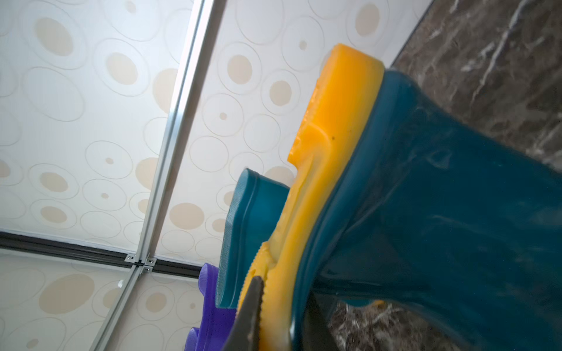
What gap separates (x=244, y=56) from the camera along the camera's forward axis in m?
0.451

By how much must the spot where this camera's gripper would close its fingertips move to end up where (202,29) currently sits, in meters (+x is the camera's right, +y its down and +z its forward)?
(-0.149, -0.319, 0.293)

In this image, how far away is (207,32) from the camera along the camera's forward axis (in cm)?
40.2

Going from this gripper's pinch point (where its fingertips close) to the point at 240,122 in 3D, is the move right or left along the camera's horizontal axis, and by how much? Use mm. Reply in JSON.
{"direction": "left", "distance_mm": 102}

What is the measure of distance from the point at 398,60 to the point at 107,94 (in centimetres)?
67.3

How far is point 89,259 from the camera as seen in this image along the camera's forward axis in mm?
609

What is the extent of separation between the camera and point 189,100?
0.459 meters

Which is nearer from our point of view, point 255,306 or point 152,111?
point 255,306

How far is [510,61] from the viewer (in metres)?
0.272

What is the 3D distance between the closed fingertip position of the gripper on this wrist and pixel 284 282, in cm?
3.2

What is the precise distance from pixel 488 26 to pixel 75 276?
1094 mm

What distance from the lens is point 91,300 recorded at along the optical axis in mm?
553

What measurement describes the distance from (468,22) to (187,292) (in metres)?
0.974

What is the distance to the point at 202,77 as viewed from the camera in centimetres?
45.7

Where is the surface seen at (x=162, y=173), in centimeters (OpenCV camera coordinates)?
(-30.9, -0.5, 52.2)

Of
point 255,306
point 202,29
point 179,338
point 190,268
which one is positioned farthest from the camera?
point 190,268

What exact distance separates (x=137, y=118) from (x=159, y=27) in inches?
7.71

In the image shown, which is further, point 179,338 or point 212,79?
point 179,338

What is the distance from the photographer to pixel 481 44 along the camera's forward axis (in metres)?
0.312

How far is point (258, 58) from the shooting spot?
458 mm

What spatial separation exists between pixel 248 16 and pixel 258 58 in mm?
76

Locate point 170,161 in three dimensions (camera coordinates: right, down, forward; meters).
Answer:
(-0.277, -0.033, 0.504)

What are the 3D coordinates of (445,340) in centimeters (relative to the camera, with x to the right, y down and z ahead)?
(20.6, 19.0, 24.1)

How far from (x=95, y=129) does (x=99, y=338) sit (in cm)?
48.5

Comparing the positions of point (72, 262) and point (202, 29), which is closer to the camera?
point (202, 29)

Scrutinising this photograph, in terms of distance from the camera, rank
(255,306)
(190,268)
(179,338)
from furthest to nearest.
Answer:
(190,268)
(179,338)
(255,306)

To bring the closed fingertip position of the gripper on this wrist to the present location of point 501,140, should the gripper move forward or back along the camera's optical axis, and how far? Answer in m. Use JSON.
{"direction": "forward", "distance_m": 0.158}
